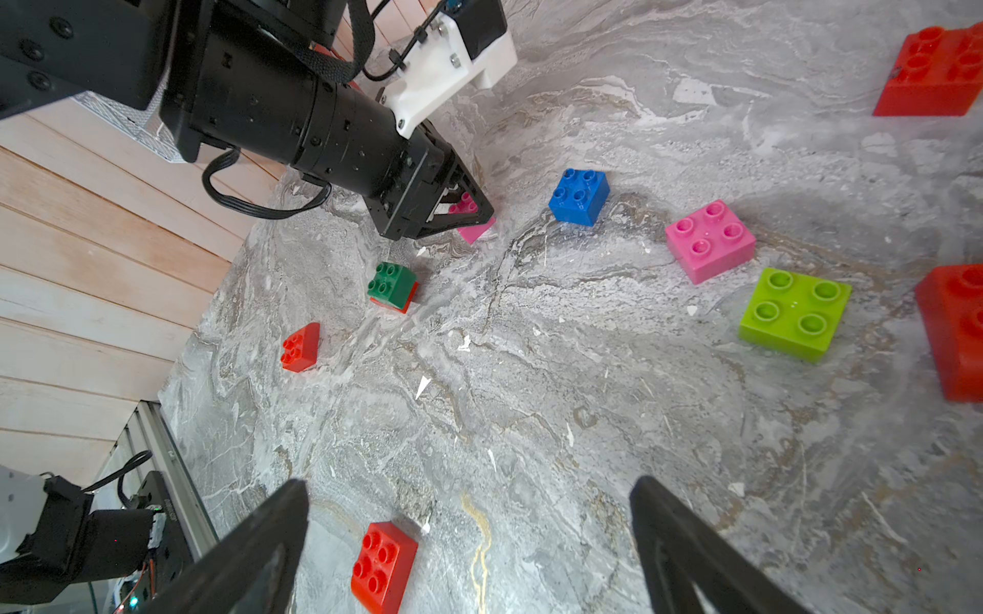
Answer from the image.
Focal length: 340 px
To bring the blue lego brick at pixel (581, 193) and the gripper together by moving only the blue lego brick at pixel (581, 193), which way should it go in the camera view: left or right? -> left
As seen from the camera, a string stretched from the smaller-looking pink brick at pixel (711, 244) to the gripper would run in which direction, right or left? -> left
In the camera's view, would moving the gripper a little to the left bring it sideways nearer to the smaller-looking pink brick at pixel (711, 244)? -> no
